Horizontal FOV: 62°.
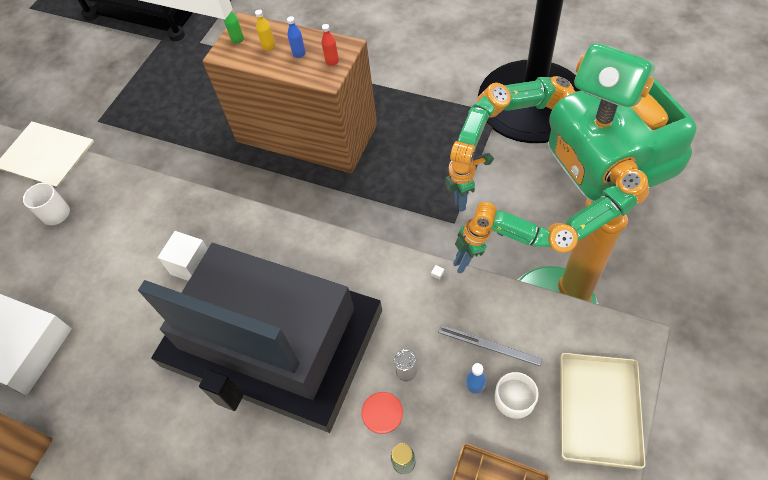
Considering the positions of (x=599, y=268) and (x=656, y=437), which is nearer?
(x=599, y=268)

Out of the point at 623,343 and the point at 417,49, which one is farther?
the point at 417,49

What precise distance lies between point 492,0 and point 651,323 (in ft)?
9.06

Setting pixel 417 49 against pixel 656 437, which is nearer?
pixel 656 437

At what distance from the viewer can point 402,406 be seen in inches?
67.57

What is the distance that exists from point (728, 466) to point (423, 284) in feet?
5.04

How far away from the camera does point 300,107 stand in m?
3.01

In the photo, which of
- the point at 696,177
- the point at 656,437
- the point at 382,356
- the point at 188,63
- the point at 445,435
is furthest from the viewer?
the point at 188,63

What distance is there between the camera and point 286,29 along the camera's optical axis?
10.042 ft

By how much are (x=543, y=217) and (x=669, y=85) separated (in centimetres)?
113.5

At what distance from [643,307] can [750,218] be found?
73.4 centimetres

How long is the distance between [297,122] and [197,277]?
154.9 centimetres

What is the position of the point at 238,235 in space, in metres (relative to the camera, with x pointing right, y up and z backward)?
(-0.466, 0.014, -2.041)

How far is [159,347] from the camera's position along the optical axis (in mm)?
1784

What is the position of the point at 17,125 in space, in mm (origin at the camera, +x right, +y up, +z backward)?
(-2133, 666, -3704)

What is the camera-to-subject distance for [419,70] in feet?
12.08

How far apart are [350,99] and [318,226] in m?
1.15

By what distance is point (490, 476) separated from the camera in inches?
63.14

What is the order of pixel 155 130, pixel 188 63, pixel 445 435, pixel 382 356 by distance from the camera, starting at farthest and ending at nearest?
pixel 188 63
pixel 155 130
pixel 382 356
pixel 445 435

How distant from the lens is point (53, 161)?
88.46 inches

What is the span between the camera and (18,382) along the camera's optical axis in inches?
69.60

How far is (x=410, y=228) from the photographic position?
3.13 metres

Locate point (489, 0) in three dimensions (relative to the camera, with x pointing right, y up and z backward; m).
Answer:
(0.654, 1.484, -3.945)
